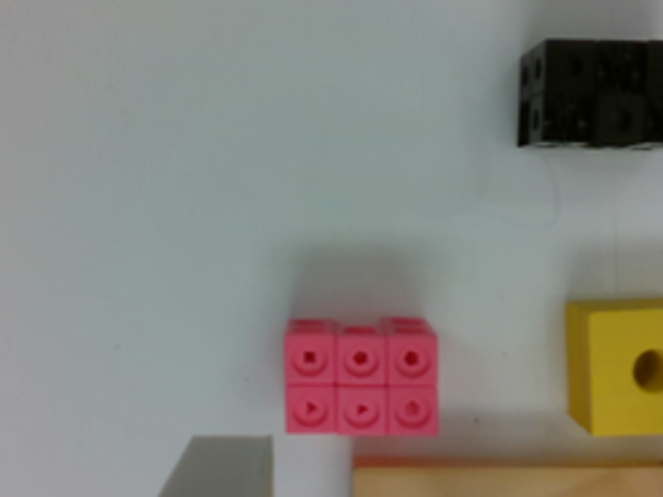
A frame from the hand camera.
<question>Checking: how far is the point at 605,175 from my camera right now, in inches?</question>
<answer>About 13.8 inches from the camera.</answer>
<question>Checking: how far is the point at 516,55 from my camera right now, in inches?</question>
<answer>About 13.6 inches from the camera.</answer>
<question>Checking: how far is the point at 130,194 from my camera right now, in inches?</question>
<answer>About 13.6 inches from the camera.</answer>
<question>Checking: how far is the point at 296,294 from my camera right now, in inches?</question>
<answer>About 13.8 inches from the camera.</answer>
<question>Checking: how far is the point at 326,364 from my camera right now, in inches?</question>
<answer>About 12.4 inches from the camera.</answer>
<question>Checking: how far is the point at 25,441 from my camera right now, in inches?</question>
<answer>About 13.8 inches from the camera.</answer>
